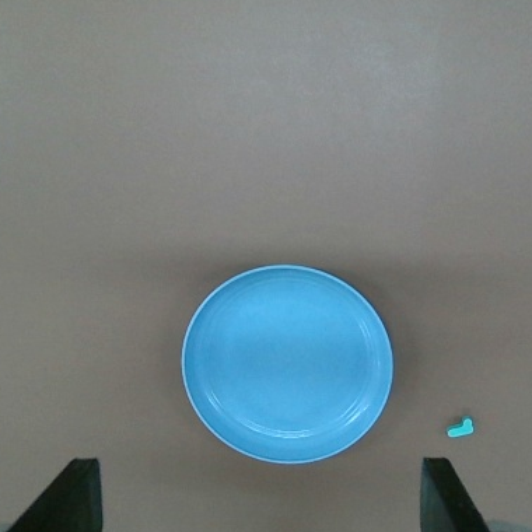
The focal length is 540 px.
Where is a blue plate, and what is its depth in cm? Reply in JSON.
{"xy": [287, 350], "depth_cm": 52.3}
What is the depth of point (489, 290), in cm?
50.7
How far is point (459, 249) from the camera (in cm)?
50.1
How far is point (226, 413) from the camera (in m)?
0.533
